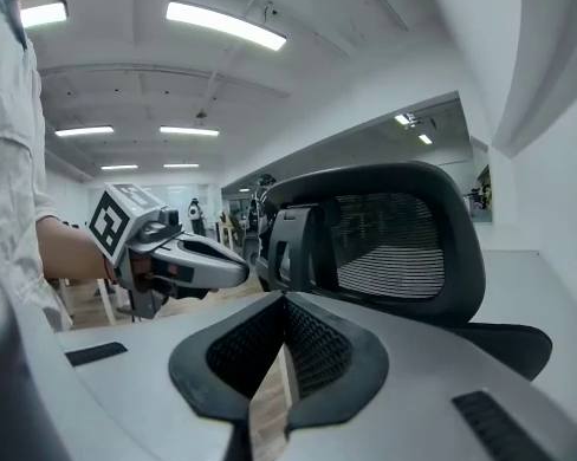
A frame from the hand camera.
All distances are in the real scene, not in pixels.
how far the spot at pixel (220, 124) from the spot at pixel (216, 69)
200 centimetres

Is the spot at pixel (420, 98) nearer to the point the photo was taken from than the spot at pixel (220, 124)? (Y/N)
Y

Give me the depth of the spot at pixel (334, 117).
240 centimetres

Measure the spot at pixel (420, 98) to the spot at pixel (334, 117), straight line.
130 centimetres

